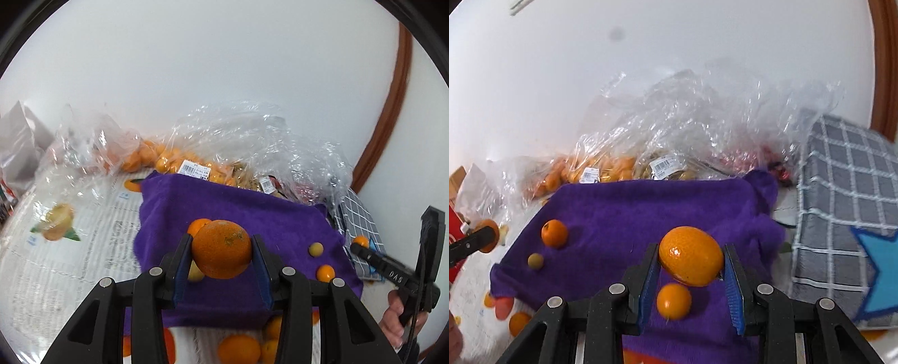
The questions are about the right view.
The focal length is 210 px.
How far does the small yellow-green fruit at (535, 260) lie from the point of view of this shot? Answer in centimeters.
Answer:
23.1cm
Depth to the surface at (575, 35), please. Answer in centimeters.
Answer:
33.4cm
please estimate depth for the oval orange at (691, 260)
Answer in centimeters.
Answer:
9.8cm
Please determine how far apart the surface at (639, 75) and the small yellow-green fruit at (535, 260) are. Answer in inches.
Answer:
14.6in
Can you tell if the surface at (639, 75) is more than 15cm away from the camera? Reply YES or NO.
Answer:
YES
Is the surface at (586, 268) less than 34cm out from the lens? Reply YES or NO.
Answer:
YES
